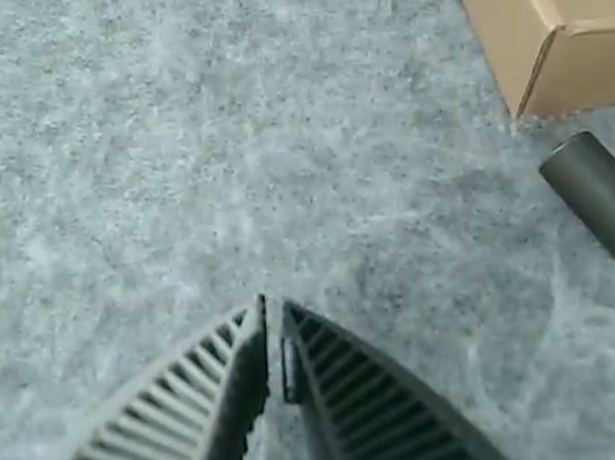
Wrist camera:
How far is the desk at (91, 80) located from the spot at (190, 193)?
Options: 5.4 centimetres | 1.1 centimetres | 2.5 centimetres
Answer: 5.4 centimetres
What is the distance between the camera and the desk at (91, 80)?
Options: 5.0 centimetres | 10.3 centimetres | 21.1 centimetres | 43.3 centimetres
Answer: 21.1 centimetres
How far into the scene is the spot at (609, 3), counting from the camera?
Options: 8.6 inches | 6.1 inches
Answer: 8.6 inches
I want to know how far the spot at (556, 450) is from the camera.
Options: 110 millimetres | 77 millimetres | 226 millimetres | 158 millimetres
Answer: 158 millimetres
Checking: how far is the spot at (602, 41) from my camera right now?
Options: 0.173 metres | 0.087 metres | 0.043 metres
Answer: 0.173 metres
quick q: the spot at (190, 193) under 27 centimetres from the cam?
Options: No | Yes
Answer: Yes
